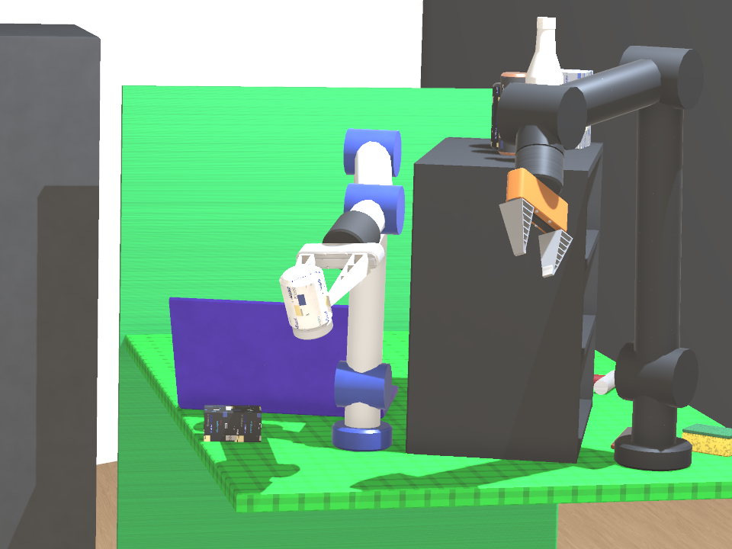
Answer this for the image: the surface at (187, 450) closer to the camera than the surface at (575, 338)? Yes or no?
no
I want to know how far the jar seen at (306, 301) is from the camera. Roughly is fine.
11 feet
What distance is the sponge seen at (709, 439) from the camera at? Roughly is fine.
13 feet
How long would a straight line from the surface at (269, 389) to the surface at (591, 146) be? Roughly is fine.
2 feet
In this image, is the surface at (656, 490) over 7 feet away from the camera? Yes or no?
yes
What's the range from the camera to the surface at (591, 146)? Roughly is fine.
14 feet
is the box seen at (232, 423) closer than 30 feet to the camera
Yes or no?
yes
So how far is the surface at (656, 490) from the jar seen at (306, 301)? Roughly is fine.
2 feet
